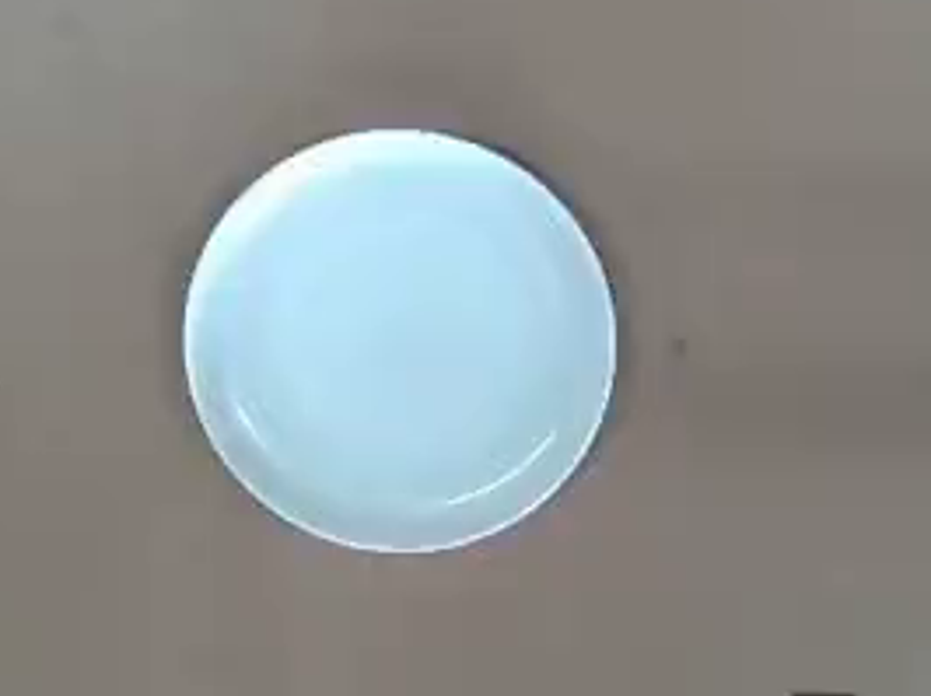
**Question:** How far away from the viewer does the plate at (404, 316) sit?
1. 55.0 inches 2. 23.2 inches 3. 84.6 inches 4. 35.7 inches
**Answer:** 2

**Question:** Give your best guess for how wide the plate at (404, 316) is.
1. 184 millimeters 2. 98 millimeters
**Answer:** 1

